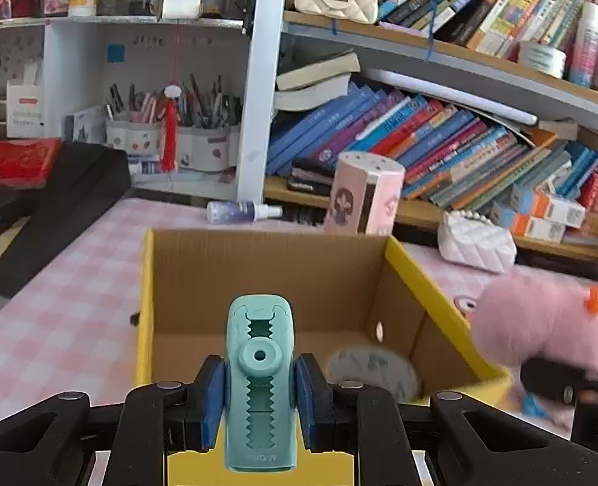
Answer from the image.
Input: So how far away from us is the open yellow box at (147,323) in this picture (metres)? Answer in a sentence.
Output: The depth of the open yellow box at (147,323) is 0.278 meters.
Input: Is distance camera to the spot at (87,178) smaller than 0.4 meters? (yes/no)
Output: No
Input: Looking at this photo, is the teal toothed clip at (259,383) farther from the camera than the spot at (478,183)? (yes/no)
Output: No
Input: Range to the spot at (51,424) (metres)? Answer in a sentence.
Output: The camera is separated from the spot at (51,424) by 0.075 meters.
